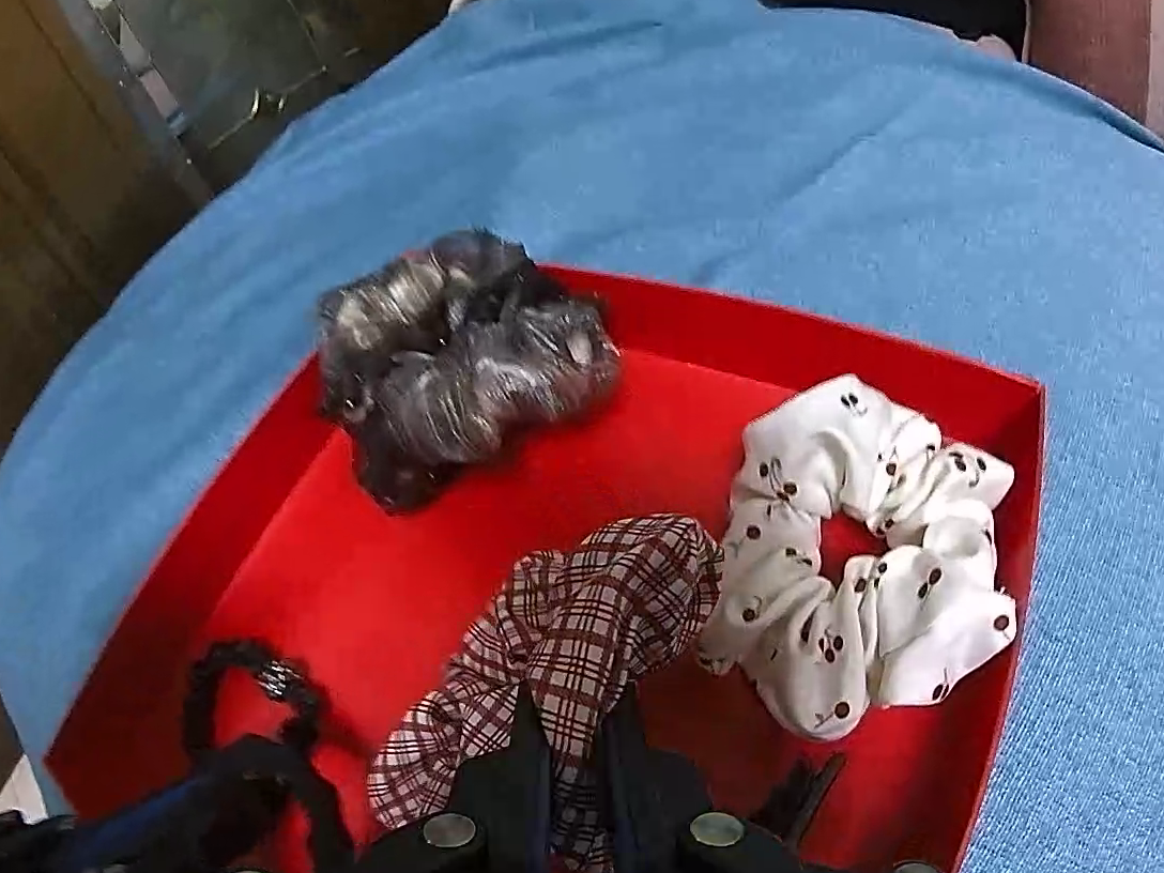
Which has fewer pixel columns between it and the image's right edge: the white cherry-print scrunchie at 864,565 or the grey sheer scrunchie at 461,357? the white cherry-print scrunchie
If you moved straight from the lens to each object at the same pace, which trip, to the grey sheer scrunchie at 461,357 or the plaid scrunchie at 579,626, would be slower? the grey sheer scrunchie
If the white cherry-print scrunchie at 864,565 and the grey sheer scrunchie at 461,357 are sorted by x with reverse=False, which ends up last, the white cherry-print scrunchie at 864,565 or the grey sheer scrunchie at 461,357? the white cherry-print scrunchie
